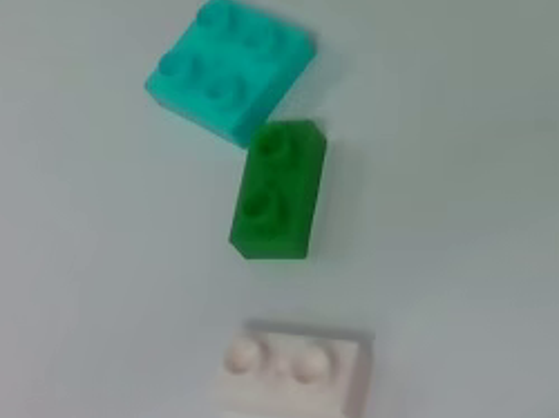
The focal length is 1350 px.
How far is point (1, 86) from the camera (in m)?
0.370
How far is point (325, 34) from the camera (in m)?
0.338
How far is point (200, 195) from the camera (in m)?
0.325
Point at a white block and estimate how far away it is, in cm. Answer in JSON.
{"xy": [282, 376], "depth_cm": 28.1}
